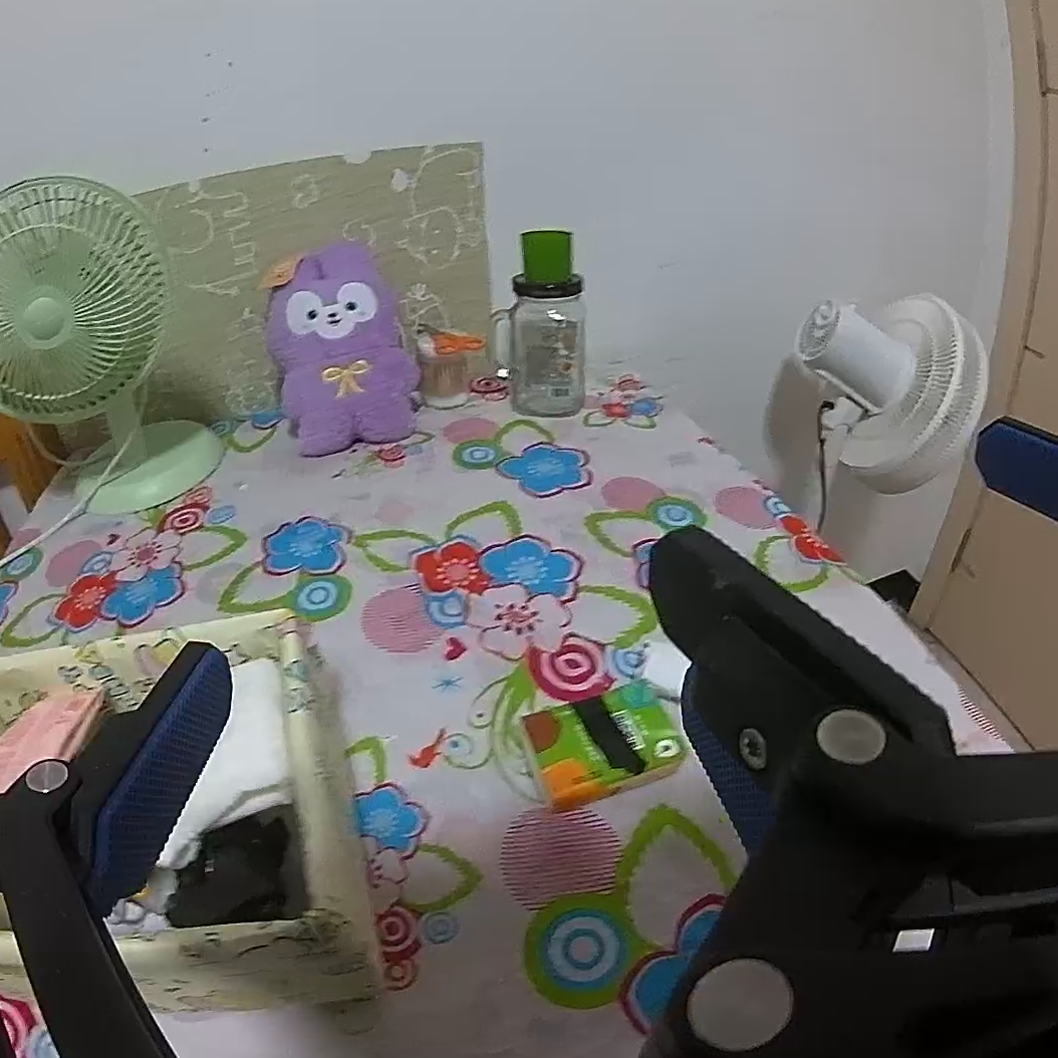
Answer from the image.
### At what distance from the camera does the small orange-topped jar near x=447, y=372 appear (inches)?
About 25.8 inches from the camera.

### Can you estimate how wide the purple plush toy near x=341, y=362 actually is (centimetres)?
It measures about 12.9 centimetres.

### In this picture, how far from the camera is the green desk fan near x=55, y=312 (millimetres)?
About 399 millimetres from the camera.

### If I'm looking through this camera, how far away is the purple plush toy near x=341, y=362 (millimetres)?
583 millimetres, roughly.

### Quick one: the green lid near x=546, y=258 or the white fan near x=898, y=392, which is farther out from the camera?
The white fan is farther.

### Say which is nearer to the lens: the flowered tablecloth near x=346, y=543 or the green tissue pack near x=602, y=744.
The green tissue pack is the nearer one.

